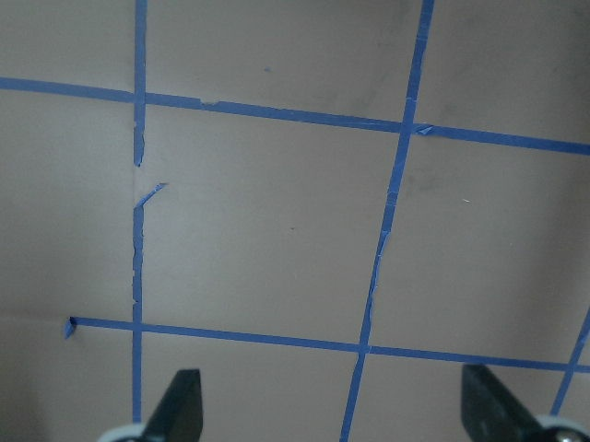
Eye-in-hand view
1. Relative to my gripper, is the blue tape grid near <138, 97> on the left or the right?
left
2. What is the depth gap between the gripper fingertips and the blue tape grid near <138, 97>, along the approach direction only in mm? Number only.
235
3. Given the wrist camera frame, should the end effector be moved up or down to point directly at the blue tape grid near <138, 97>?
up
